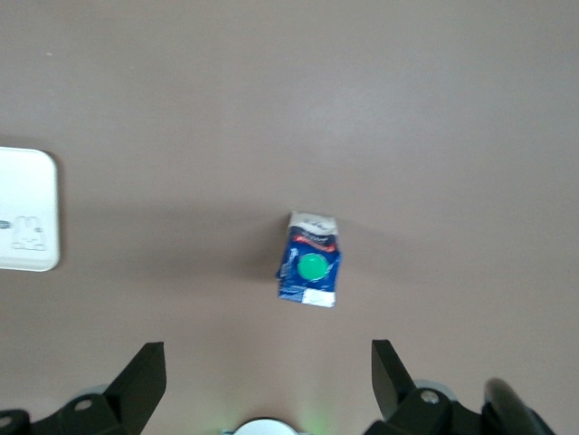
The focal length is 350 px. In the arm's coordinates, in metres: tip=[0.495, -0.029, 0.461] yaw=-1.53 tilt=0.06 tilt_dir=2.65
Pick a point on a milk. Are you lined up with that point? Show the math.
Milk: at (310, 263)
Going straight down, the gripper lands at: (291, 208)
Offset right in the picture ≈ 0.027 m
Offset up in the picture ≈ -0.040 m
Picture right, in the arm's axes = (cos(yaw), sin(yaw)) = (cos(-1.53), sin(-1.53)) = (0.041, -0.999)
Picture up, in the arm's axes = (-sin(yaw), cos(yaw)) = (0.999, 0.041)
Move = offset right · picture right + offset up · picture up = 0.027 · (0.041, -0.999) + (-0.040) · (0.999, 0.041) = (-0.039, -0.029) m
Target = tip + move = (0.495, -0.029) + (-0.039, -0.029) = (0.456, -0.058) m
Distance to move = √((-0.039)² + (-0.029)²) = 0.049 m
Lined up (within 0.02 m)? 0.049 ≥ 0.02, so no
